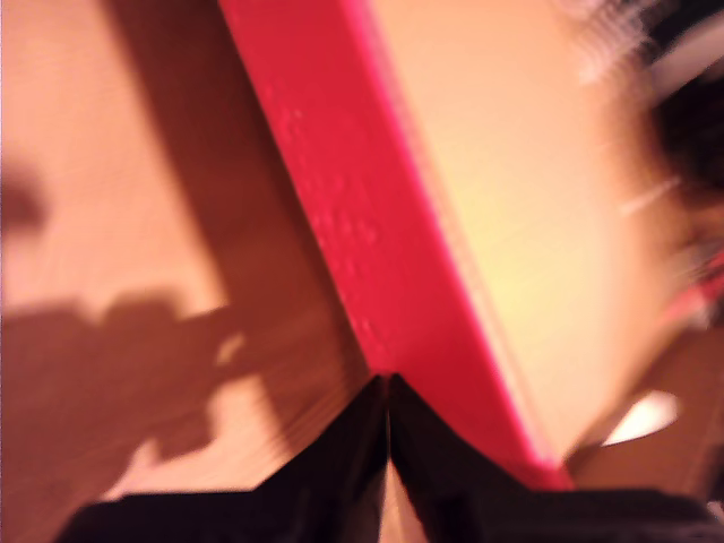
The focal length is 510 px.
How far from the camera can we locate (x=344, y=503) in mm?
77

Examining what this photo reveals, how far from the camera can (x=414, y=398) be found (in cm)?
11.4

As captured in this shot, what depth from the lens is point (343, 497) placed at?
77 mm

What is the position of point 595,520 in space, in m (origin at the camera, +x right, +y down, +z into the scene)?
(0.023, 0.025, 0.053)

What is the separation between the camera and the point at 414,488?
0.300ft

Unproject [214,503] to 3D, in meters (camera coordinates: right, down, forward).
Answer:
(-0.018, 0.025, 0.057)

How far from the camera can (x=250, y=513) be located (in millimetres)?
56

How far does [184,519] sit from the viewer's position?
5.5 cm

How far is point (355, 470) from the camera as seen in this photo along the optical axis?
0.086 metres

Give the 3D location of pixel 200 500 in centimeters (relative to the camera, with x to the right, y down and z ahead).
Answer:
(-2.0, 2.5, 5.8)

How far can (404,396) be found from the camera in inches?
4.52

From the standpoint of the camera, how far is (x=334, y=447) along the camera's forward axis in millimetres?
93
